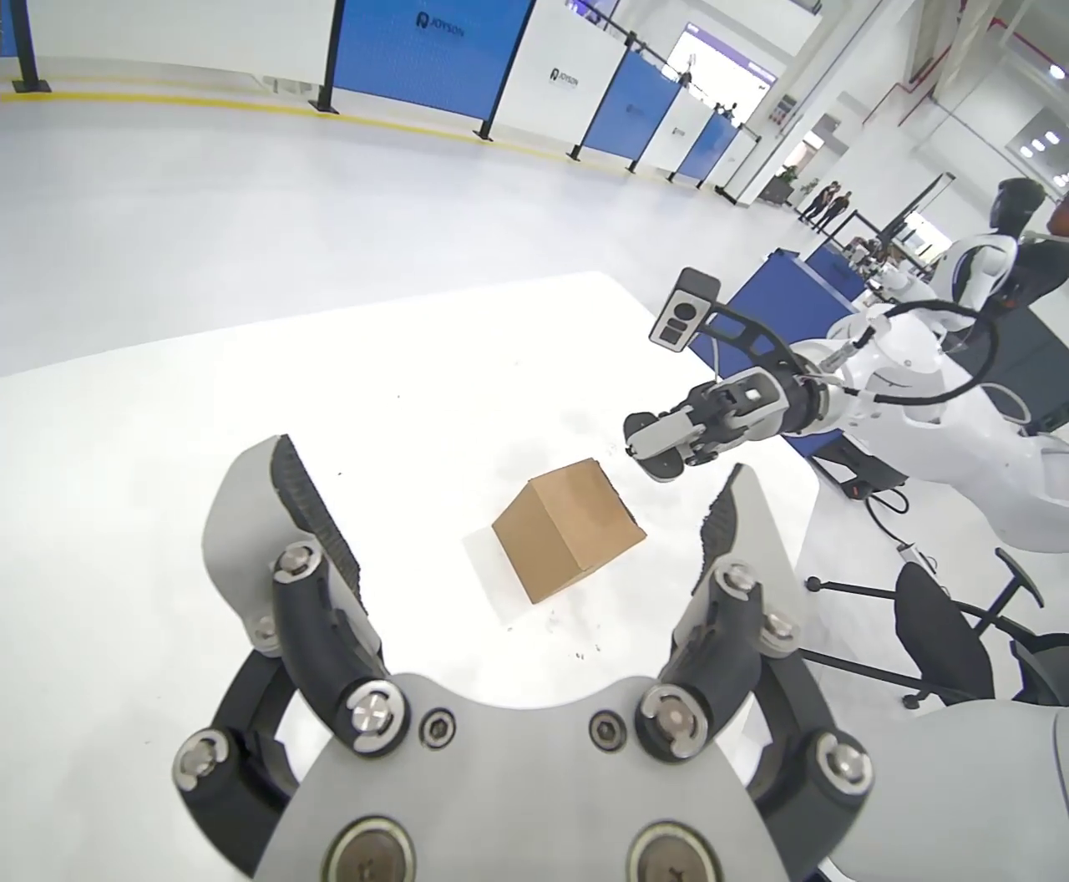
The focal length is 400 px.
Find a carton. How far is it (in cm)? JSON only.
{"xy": [571, 541], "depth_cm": 30.0}
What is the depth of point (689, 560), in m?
0.46
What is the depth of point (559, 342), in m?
0.60
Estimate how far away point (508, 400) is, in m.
0.48
